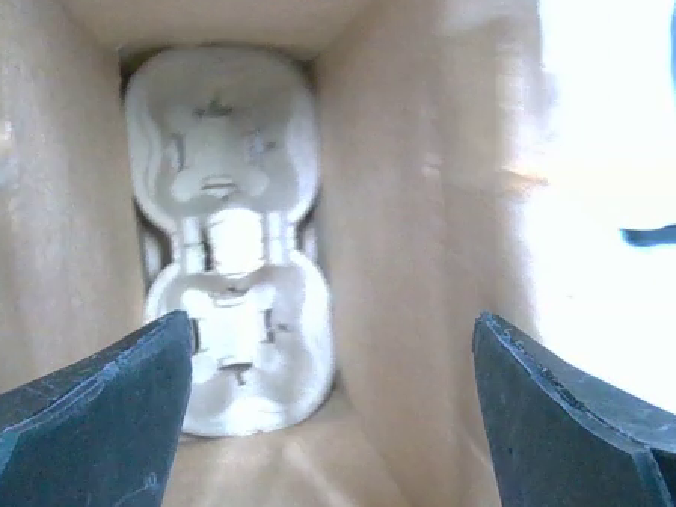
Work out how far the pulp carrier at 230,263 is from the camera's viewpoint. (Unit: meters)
Around 0.34 meters.

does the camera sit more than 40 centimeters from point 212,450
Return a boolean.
False

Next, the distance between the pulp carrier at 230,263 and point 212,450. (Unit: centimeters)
The distance is about 10 centimeters.

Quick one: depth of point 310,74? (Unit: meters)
Point 310,74 sits about 0.35 meters away.

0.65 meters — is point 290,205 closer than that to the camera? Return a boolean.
True

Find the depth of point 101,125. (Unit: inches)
Estimated at 10 inches.

